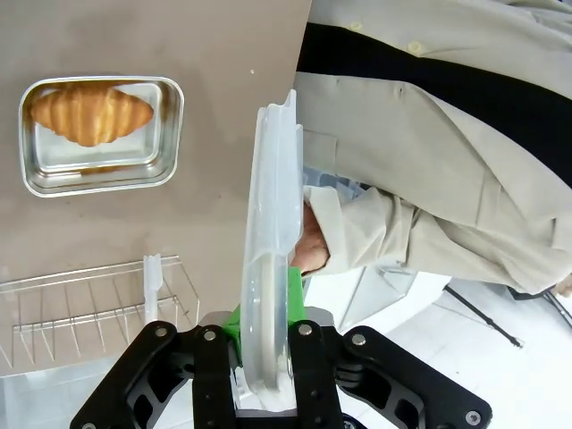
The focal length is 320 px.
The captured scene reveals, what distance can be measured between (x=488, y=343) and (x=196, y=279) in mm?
2390

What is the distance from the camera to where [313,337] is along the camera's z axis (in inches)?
3.98

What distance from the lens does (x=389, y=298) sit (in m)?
1.153

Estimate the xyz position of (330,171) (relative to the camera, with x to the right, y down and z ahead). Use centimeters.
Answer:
(7.2, -8.0, 52.1)

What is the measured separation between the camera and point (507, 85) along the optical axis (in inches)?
11.66

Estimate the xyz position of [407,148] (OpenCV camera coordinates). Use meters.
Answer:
(0.166, -0.097, 0.415)

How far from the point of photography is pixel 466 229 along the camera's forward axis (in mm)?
412

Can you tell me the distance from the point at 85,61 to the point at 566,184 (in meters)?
0.572

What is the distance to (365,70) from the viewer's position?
0.415m

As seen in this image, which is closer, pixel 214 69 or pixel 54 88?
pixel 54 88

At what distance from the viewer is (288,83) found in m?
0.463

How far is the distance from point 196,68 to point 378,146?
270mm

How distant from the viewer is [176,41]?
339 mm

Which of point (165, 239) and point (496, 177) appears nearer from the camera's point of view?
point (496, 177)

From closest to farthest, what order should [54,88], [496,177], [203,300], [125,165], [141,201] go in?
[54,88] < [496,177] < [125,165] < [141,201] < [203,300]

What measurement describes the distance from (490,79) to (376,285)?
80.3cm

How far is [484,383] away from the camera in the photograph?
1.710 metres

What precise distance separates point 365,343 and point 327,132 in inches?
17.10

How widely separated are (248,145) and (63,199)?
10.88 inches

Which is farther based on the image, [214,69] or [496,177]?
[214,69]

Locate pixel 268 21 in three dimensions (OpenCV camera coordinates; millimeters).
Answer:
(-24, -274, 390)

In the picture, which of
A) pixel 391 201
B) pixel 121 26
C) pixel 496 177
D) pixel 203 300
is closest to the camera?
pixel 121 26

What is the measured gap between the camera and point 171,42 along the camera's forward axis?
1.101 ft
